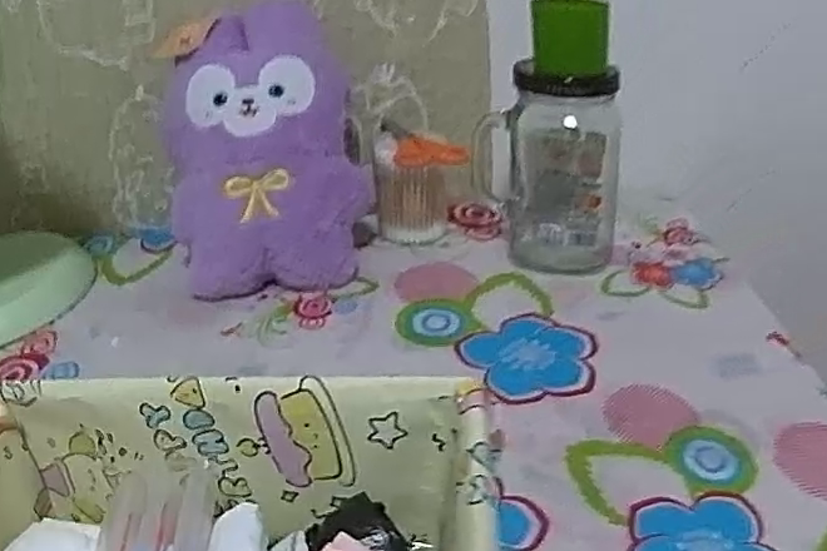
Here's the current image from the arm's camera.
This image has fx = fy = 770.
If I pad the canvas so the purple plush toy seen at (256, 152) ends up centred, which side needs the extra padding, left or right? Left
If you stood where the camera is, facing the same way, which way, right or left, would you turn your head to look straight at the yellow cartoon-print fabric basket seen at (212, 396)? Left
Would a small pan to the left move the yellow cartoon-print fabric basket seen at (212, 396) closer to the edge of the picture? No
Swinging the camera left or right: which one points it more at the purple plush toy seen at (256, 152)? Left
